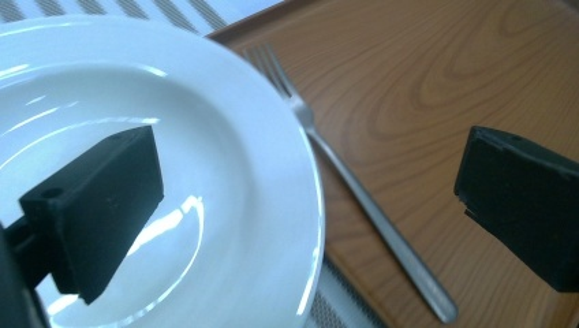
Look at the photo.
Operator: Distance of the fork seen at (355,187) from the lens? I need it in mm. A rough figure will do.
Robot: Approximately 176 millimeters
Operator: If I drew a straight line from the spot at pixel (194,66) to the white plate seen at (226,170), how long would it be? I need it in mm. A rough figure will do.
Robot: Approximately 61 millimeters
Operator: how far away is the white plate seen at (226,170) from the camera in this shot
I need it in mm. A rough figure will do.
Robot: Approximately 160 millimeters
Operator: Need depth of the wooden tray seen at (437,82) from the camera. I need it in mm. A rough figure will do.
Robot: Approximately 227 millimeters
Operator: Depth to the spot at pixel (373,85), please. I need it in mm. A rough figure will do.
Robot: Approximately 216 millimeters
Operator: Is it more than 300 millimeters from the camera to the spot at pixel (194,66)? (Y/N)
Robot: N
